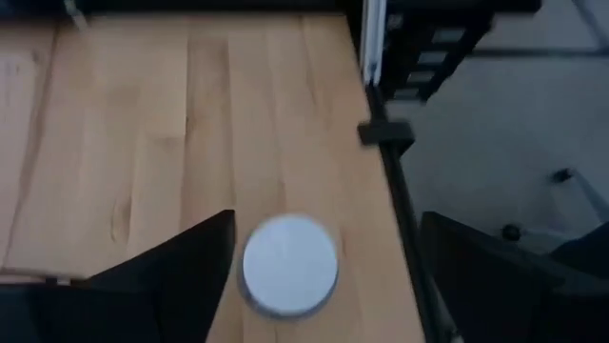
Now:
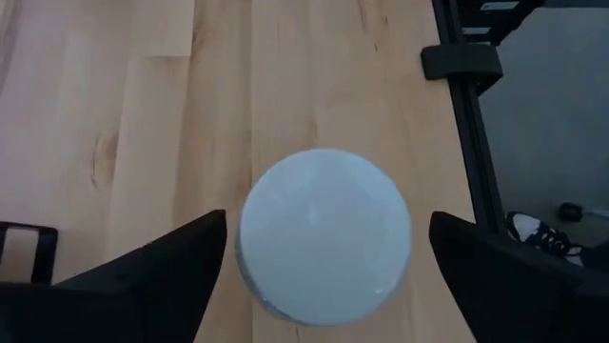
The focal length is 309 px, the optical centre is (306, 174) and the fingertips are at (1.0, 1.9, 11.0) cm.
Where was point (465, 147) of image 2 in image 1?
[394, 195]
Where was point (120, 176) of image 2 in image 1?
[134, 232]
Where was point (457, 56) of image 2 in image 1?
[382, 129]
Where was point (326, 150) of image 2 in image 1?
[290, 215]
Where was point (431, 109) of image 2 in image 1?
[366, 169]
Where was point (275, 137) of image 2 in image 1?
[253, 196]
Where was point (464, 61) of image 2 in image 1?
[388, 132]
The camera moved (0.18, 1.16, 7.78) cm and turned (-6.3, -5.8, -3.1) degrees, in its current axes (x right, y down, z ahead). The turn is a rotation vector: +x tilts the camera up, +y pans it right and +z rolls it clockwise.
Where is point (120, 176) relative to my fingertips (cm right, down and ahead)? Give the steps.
In image 1: (134, 232)
Lens distortion: small
Without the rotation = (134, 232) rotated by (6.3, 5.8, 3.1) degrees = (173, 187)
Disparity in x = 173 - 120 = 53 px
Pixels from centre = 173 - 306 = -133 px
Depth = (focal length * move right - pixels from centre * move ahead) / disparity = (309 * 0.18 - (-133) * 7.78) / 53 = (55.62 - (-1034.74)) / 53 = 1090.36 / 53 = 20.6 cm
Right of the camera = (x - centre x) * depth / focal length = (120 - 306) * 20.6 / 309 = -12.4 cm
Down from the camera = (y - centre y) * depth / focal length = (176 - 174) * 20.6 / 309 = 0.1 cm
Offset = (right, down, depth) - fingertips = (-12.4, 0.1, 20.6) - (1.0, 1.9, 11.0) = (-13.4, -1.8, 9.6) cm
Would closing now pinch that exact spot? no
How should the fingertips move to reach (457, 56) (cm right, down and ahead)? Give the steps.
In image 1: (382, 129)
Lens distortion: small
Without the rotation = (382, 129) rotated by (6.3, 5.8, 3.1) degrees = (422, 97)
Disparity in y = 97 - 56 = 41 px
Pixels from centre = 97 - 174 = -77 px
Depth = (focal length * move down - pixels from centre * move ahead) / disparity = (309 * 1.16 - (-77) * 7.78) / 41 = (358.44 - (-599.06)) / 41 = 957.5 / 41 = 23.4 cm
Right of the camera: about 11.5 cm
Down from the camera: about -9.0 cm
Offset = (right, down, depth) - fingertips = (11.5, -9.0, 23.4) - (1.0, 1.9, 11.0) = (10.5, -10.9, 12.4) cm
Would closing now pinch that exact spot? no
